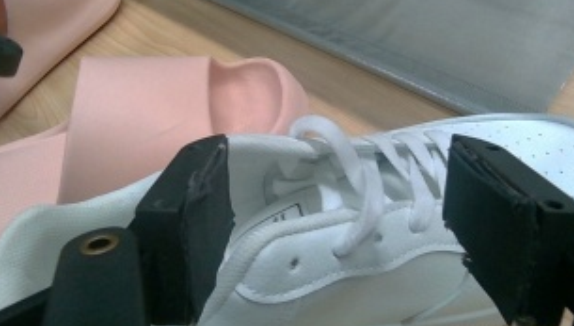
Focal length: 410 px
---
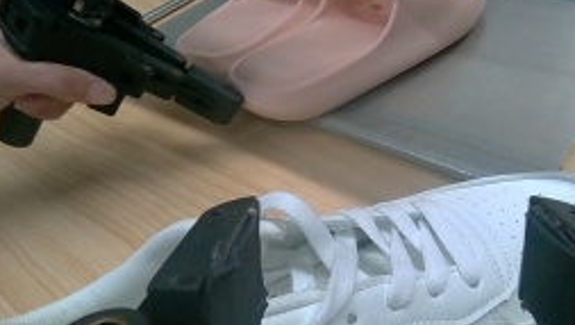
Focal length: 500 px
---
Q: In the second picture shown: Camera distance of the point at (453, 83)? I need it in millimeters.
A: It's about 363 mm away.
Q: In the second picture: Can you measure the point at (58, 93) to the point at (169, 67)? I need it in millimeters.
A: Roughly 64 mm in a straight line.
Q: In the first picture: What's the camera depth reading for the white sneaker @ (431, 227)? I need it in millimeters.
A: I'd say 143 mm.
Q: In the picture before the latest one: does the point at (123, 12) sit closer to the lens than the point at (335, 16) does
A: no
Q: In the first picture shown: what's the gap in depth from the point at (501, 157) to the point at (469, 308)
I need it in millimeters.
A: The gap is 79 mm.
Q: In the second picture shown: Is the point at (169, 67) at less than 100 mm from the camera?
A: no
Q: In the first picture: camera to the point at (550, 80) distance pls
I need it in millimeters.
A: Roughly 279 mm.
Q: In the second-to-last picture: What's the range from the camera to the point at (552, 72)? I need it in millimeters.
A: Approximately 283 mm.
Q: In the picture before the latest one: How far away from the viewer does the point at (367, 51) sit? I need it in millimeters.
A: Roughly 326 mm from the viewpoint.
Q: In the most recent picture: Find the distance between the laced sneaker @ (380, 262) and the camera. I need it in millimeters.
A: About 169 mm from the camera.
